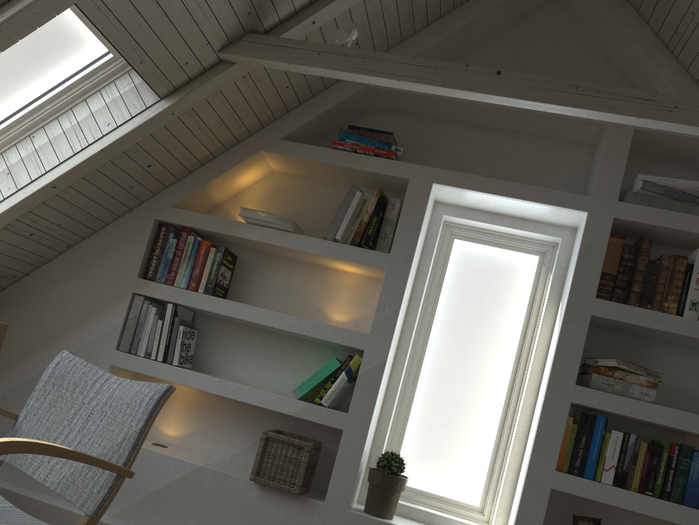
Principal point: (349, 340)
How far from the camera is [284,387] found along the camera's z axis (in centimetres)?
260

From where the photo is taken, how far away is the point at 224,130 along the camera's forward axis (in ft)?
8.00

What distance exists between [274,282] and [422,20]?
1.24 m

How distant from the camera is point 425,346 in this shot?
103 inches

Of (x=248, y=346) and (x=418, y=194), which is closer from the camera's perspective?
(x=418, y=194)

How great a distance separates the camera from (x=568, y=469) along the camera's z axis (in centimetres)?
221

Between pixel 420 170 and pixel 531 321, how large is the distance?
0.78 metres

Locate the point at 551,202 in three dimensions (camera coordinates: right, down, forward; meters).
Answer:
(0.78, -0.53, 2.31)

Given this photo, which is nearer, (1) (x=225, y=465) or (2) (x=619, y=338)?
(2) (x=619, y=338)

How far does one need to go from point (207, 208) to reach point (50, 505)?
1423 mm

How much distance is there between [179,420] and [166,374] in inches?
10.8

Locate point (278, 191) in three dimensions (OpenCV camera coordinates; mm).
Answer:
(-324, -675, 2725)

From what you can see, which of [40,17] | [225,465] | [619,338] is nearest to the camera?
[40,17]

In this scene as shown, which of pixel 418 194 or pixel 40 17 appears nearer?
pixel 40 17

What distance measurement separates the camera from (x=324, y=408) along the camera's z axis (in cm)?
235

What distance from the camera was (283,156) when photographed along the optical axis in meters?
2.54

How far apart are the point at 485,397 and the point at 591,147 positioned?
114 cm

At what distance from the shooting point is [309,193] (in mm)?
2698

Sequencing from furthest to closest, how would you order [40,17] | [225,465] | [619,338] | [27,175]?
1. [225,465]
2. [619,338]
3. [27,175]
4. [40,17]

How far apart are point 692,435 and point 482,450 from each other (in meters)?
0.80

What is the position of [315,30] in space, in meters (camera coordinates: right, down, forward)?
(-0.13, -1.12, 2.18)

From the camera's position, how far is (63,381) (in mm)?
1658

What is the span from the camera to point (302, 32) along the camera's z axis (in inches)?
82.5
